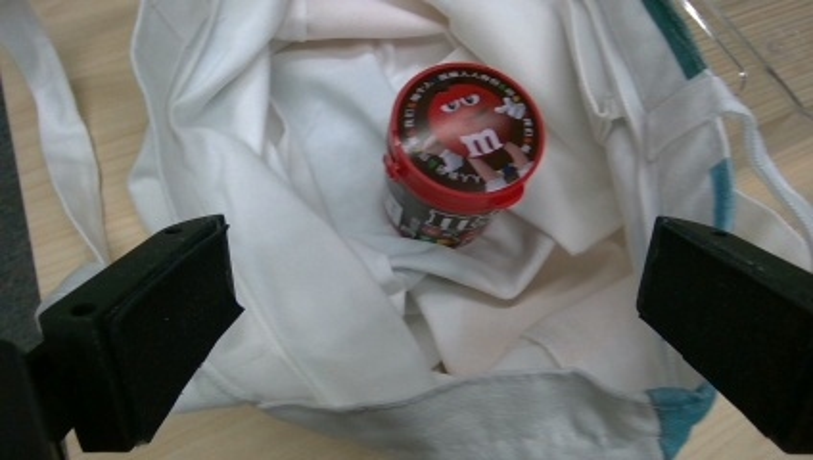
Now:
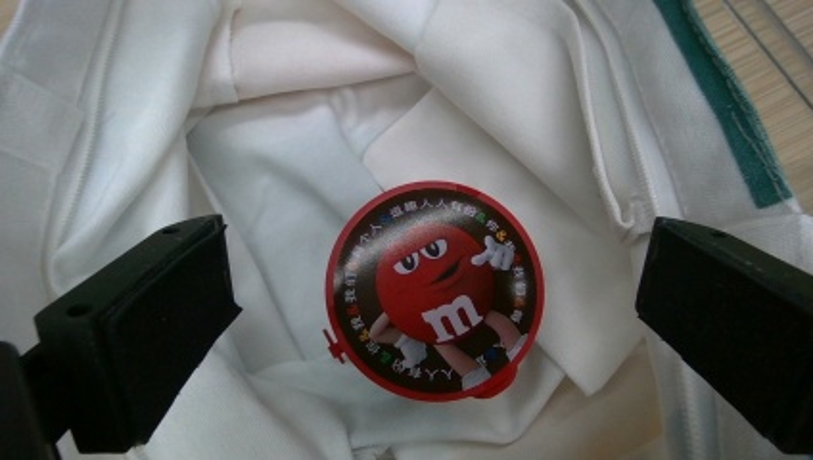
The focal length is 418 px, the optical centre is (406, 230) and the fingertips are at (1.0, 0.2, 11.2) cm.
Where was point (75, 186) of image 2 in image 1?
[195, 59]
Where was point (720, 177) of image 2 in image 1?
[664, 68]
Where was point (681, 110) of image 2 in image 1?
[640, 34]
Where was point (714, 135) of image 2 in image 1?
[660, 44]
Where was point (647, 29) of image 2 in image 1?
out of view
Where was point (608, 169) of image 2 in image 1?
[590, 81]
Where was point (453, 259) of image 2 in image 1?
[482, 107]
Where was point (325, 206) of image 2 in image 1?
[366, 125]
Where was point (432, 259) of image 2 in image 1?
[468, 105]
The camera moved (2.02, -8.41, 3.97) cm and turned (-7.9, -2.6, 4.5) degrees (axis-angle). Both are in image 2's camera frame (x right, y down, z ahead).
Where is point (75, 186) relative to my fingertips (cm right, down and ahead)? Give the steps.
Match in image 1: (195, 59)
Lens distortion: small
Corrected for the turn = (195, 59) rotated by (7.9, 2.6, -4.5) degrees = (190, 10)
Disparity in y = 10 − 186 = -176 px
Pixels from centre = 10 − 230 = -220 px
Depth = (focal length × move down − pixels from centre × move ahead) ÷ disparity = (418 × (-8.41) − (-220) × 3.97) ÷ (-176) = (-3515.38 − (-873.4)) ÷ (-176) = -2641.98 ÷ (-176) = 15.0 cm
Right of the camera = (x − centre x) × depth ÷ focal length = (75 − 406) × 15.0 ÷ 418 = -11.9 cm
Down from the camera = (y − centre y) × depth ÷ focal length = (186 − 230) × 15.0 ÷ 418 = -1.6 cm
From the fingertips = (right, down, depth) − fingertips = (-11.9, -1.6, 15.0) − (1.0, 0.2, 11.2) = (-12.9, -1.8, 3.8) cm
Between the fingers? no
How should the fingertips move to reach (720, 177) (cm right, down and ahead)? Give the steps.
Match in image 1: (664, 68)
Lens distortion: small
Corrected for the turn = (664, 68) rotated by (7.9, 2.6, -4.5) degrees = (693, -32)
Disparity in y = -32 − 177 = -209 px
Pixels from centre = -32 − 230 = -262 px
Depth = (focal length × move down − pixels from centre × move ahead) ÷ disparity = (418 × (-8.41) − (-262) × 3.97) ÷ (-209) = (-3515.38 − (-1040.14)) ÷ (-209) = -2475.24 ÷ (-209) = 11.8 cm
Right of the camera = (x − centre x) × depth ÷ focal length = (720 − 406) × 11.8 ÷ 418 = 8.9 cm
Down from the camera = (y − centre y) × depth ÷ focal length = (177 − 230) × 11.8 ÷ 418 = -1.5 cm
From the fingertips = (right, down, depth) − fingertips = (8.9, -1.5, 11.8) − (1.0, 0.2, 11.2) = (7.9, -1.7, 0.6) cm
Between the fingers? no
